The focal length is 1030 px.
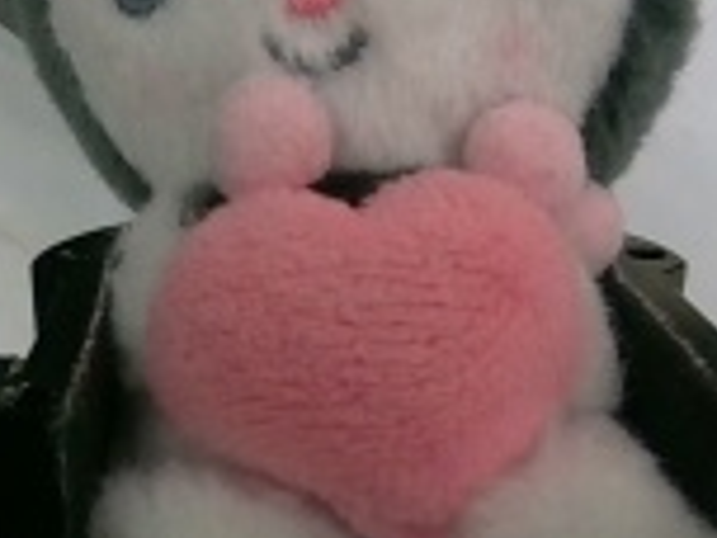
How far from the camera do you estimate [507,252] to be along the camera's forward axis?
75mm

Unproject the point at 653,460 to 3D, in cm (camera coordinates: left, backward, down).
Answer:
(-2.4, -8.9, 1.6)

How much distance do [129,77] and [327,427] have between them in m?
0.035

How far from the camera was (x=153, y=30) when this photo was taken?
0.274 feet

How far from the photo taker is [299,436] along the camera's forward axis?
73 millimetres

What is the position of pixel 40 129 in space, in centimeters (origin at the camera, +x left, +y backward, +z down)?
(8.3, -26.1, -3.6)

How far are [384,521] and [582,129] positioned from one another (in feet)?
0.127

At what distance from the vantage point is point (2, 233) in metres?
0.251

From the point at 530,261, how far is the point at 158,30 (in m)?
0.035

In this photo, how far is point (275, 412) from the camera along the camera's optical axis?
73 mm

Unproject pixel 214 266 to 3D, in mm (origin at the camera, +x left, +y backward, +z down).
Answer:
(10, -73, 0)

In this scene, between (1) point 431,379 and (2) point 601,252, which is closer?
(1) point 431,379

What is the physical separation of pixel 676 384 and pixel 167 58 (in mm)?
49

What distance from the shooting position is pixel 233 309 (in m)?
0.072

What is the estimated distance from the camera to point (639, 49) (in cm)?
9.0

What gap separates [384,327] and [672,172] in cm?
19.1

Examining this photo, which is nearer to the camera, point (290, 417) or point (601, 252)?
point (290, 417)

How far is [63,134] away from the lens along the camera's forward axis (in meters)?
0.260

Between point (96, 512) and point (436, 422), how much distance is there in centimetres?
2.8

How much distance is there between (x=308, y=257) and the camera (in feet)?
0.237
